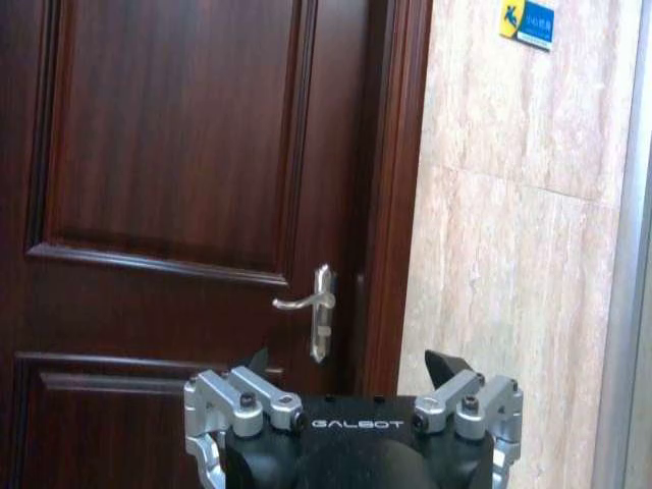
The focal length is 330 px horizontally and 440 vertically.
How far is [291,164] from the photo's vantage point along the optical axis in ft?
2.092

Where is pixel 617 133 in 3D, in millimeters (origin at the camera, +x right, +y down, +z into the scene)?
(613, -181, 707)

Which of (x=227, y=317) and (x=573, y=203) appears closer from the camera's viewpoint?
(x=227, y=317)

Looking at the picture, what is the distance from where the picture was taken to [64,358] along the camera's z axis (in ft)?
1.797

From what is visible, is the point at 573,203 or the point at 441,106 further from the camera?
the point at 573,203

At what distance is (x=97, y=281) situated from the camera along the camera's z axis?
21.93 inches

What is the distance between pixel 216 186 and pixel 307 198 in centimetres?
16.9

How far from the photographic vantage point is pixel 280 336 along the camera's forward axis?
0.634 metres

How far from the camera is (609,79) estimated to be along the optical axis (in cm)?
70.0

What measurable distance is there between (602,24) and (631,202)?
11.24 inches

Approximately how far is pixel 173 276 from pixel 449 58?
583 mm

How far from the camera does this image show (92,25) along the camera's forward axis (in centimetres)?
55.2

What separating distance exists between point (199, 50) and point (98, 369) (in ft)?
1.488

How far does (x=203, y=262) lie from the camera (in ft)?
1.975

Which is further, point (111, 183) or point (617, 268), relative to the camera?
point (617, 268)

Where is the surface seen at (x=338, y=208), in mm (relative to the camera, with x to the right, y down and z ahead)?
(14, -58, 661)

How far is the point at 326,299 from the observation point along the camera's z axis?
0.613 metres

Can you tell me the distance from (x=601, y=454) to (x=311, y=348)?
62.9 centimetres

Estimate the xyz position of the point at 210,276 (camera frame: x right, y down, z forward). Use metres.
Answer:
(-0.221, 0.040, 0.601)

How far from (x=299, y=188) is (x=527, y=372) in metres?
0.530

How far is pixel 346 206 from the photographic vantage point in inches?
26.14
